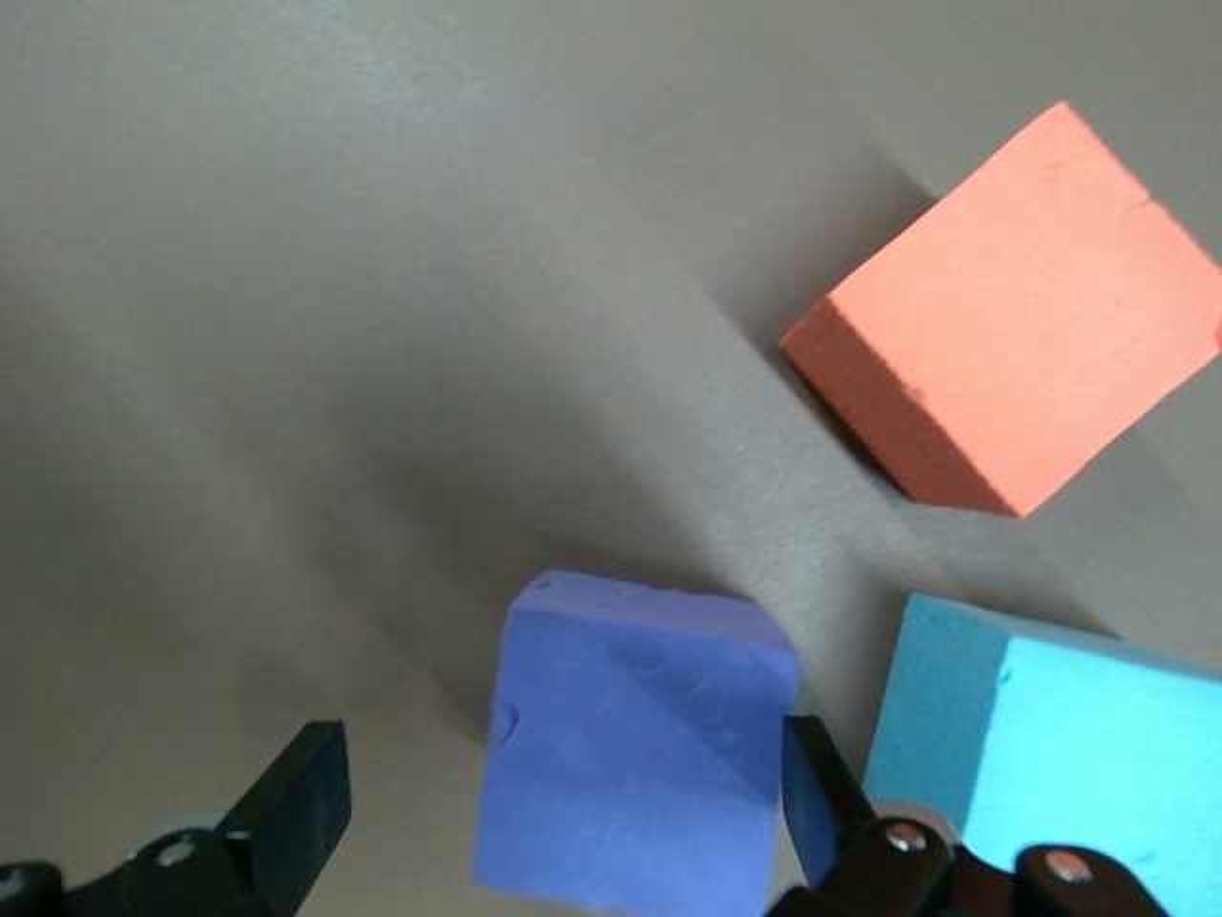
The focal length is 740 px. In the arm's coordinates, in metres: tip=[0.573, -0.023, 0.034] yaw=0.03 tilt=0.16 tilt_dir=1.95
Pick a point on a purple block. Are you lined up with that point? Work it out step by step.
Purple block: at (640, 736)
Going straight down, the gripper lands at: (567, 730)
Error right in the picture ≈ 0.017 m
Error up in the picture ≈ 0.004 m
Picture right, in the arm's axes = (cos(yaw), sin(yaw)) = (cos(0.03), sin(0.03)) = (1.000, 0.030)
Picture up, in the arm's axes = (-sin(yaw), cos(yaw)) = (-0.030, 1.000)
Move = error right × picture right + error up × picture up = 0.017 × (1.000, 0.030) + 0.004 × (-0.030, 1.000) = (0.017, 0.005) m
Goal = tip + move = (0.573, -0.023) + (0.017, 0.005) = (0.590, -0.018) m
Distance to move = √(0.017² + 0.005²) = 0.018 m
Lined up (within 0.02 m)? 0.018 < 0.02, so yes
